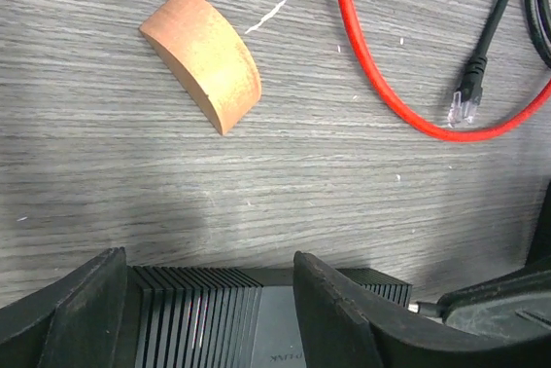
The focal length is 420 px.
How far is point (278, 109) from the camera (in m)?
0.187
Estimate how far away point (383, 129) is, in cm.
21.8
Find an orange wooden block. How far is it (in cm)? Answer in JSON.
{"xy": [193, 40], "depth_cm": 15.1}
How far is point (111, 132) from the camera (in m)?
0.155
